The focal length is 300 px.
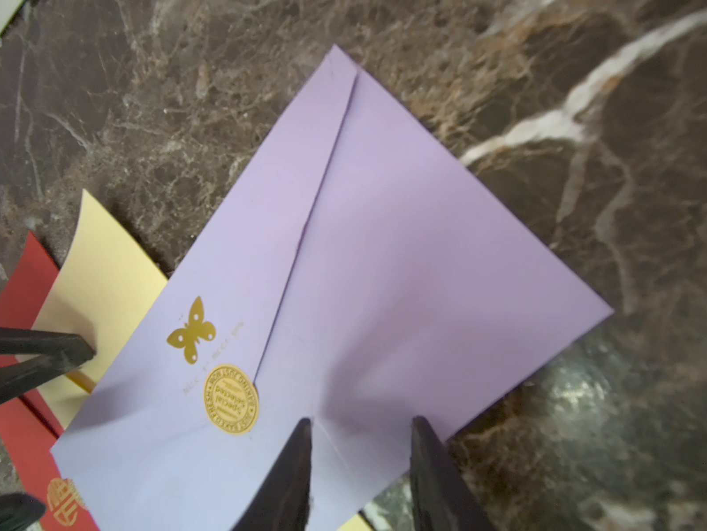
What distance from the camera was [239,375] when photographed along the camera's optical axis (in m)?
0.116

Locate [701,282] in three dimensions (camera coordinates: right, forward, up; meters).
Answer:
(0.086, 0.071, -0.004)

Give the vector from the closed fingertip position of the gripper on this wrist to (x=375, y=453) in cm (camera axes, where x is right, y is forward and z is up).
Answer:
(0.5, 0.8, -1.0)

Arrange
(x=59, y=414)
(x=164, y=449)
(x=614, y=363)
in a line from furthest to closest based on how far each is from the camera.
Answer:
(x=59, y=414)
(x=164, y=449)
(x=614, y=363)

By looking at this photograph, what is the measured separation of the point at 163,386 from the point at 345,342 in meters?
0.087

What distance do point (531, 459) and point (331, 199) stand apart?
0.316 ft

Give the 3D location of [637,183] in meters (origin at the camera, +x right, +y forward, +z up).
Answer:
(0.072, 0.074, 0.019)

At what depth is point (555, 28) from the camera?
78 mm

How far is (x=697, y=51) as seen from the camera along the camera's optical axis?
0.069 m

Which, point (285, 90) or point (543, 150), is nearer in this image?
point (543, 150)

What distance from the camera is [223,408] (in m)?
0.120

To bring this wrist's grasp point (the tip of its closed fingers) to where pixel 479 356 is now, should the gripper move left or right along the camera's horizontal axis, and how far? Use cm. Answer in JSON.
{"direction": "right", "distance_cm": 3.5}

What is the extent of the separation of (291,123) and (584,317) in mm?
106

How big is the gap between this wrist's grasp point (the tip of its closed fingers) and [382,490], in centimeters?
2.4

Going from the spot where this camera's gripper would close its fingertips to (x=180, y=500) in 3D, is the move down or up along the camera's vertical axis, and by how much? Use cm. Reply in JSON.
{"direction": "down", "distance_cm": 4.3}

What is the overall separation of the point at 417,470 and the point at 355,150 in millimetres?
92

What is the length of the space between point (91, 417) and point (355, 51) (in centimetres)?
18.9

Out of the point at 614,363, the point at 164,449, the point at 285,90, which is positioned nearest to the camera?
the point at 614,363

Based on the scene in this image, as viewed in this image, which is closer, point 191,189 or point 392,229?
point 392,229

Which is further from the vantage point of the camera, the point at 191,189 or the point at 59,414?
the point at 59,414

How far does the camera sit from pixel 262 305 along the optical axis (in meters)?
0.112

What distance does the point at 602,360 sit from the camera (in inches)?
3.10

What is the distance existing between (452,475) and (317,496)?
2.54 inches

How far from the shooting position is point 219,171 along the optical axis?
11.8 cm

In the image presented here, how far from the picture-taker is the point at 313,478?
0.362 ft

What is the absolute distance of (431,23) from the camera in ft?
0.289

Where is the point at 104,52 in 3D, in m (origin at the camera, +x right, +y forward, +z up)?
(-0.111, 0.135, 0.089)
